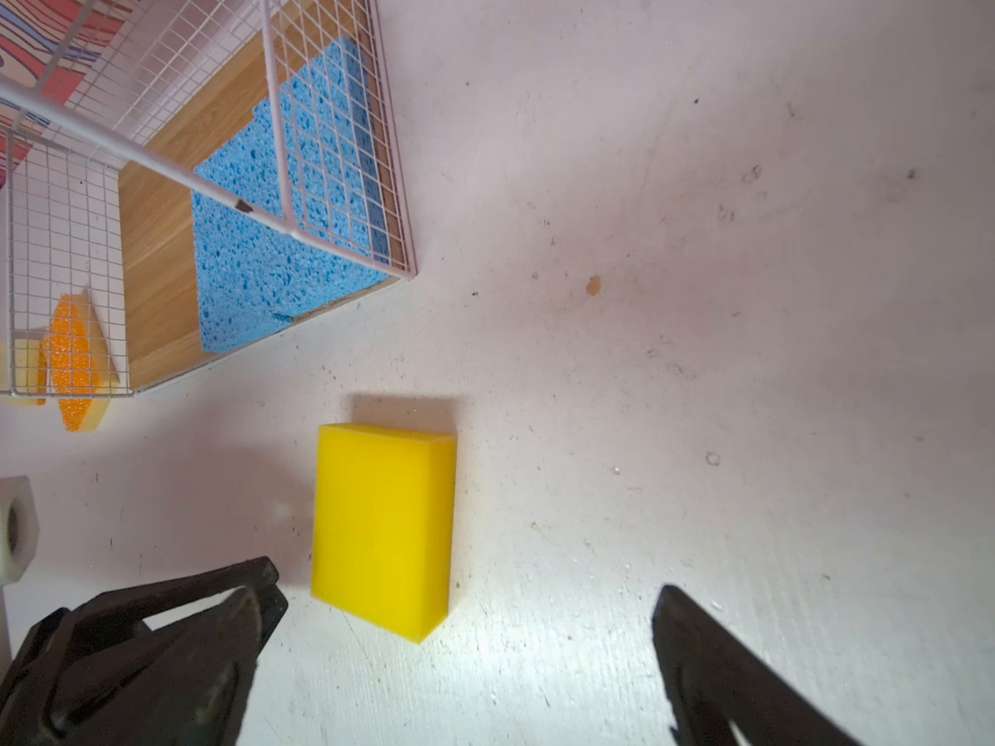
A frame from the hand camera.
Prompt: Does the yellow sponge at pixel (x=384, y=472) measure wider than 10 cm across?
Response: no

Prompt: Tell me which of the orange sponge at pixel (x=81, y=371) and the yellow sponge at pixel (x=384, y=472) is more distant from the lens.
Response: The orange sponge is more distant.

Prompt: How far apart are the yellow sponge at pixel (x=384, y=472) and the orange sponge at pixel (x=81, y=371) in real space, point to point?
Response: I get 364 mm.

